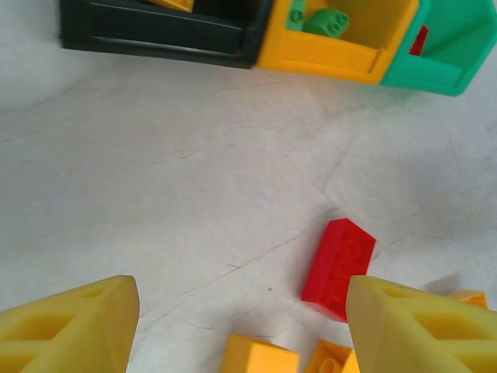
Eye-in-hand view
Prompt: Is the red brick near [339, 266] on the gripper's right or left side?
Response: right

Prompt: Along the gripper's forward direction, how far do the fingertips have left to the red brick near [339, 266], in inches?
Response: 4.2

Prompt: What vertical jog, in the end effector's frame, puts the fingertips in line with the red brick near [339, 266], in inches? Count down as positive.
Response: 3.4

